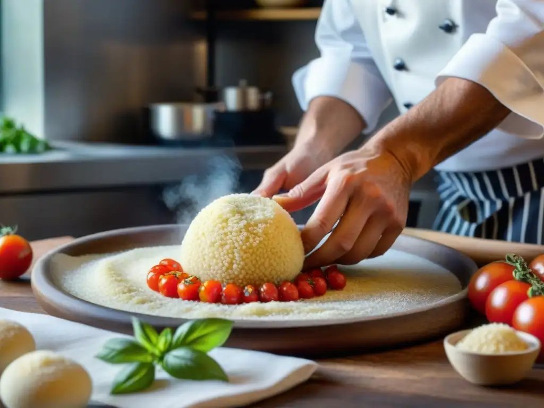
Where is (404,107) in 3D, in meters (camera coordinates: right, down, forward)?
(0.33, -0.24, 1.85)

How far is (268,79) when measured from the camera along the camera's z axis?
11.6ft

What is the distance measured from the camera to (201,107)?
2.77 meters

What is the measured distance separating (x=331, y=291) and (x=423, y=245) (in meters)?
0.33

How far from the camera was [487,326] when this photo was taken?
0.76m

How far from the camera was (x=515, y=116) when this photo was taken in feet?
4.79

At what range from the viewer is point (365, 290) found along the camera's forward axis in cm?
110

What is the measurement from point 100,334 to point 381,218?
1.63 feet

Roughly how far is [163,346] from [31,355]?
13cm

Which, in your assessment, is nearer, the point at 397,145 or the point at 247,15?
the point at 397,145

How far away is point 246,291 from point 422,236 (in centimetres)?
66

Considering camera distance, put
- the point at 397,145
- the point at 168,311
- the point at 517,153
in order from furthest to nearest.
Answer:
1. the point at 517,153
2. the point at 397,145
3. the point at 168,311

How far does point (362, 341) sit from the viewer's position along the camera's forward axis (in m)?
0.86

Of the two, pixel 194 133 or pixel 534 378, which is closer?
pixel 534 378

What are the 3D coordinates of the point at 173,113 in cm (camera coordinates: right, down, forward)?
(-36, -33, 275)

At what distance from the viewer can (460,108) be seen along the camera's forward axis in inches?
51.8

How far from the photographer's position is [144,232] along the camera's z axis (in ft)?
4.75

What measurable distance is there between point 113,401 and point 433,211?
7.60 ft

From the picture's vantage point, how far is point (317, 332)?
84 centimetres

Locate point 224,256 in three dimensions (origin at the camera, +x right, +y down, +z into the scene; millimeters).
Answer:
(-68, 76, 1091)

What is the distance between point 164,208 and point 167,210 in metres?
0.02

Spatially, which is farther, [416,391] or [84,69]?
[84,69]

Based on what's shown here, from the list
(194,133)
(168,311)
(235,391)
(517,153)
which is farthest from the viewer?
(194,133)
